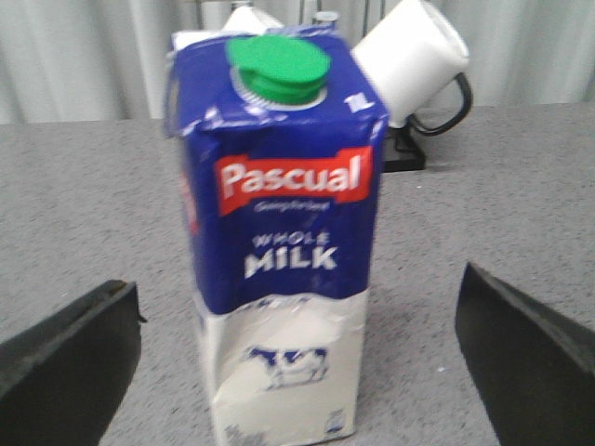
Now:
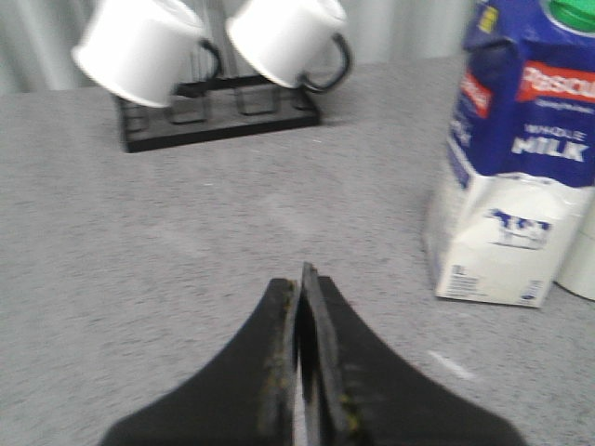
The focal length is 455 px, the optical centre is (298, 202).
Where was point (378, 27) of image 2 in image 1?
[492, 67]
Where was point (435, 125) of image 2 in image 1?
[558, 180]
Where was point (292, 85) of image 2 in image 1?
[400, 125]
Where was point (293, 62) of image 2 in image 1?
[404, 101]
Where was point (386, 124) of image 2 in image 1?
[499, 174]
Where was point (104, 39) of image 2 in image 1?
hidden
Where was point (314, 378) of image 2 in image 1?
on the gripper
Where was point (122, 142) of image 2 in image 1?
hidden
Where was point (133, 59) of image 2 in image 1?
hidden
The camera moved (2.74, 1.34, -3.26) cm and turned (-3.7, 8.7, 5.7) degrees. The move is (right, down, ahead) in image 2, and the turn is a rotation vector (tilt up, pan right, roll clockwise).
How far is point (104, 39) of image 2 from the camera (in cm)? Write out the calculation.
Match in image 1: hidden, so can't triangulate
Depth by eye ≈ 40.3 cm
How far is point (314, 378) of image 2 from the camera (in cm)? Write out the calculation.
Match in image 1: it moves with the camera, so can't triangulate
Depth by eye ≈ 9.0 cm
